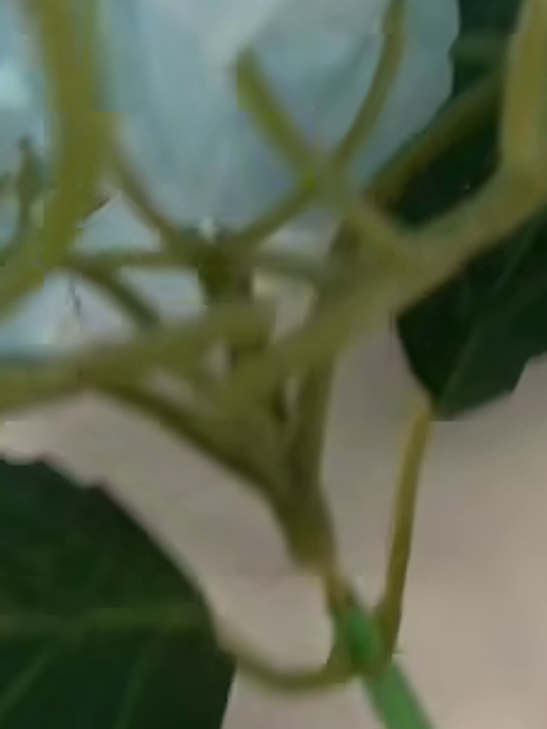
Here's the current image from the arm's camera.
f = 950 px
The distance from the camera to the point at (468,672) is 0.153 meters.
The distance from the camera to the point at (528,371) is 0.143 meters.
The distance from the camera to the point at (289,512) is 0.143 meters.
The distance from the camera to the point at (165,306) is 0.133 meters.
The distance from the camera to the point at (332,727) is 0.152 meters.
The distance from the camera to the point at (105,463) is 0.138 meters.
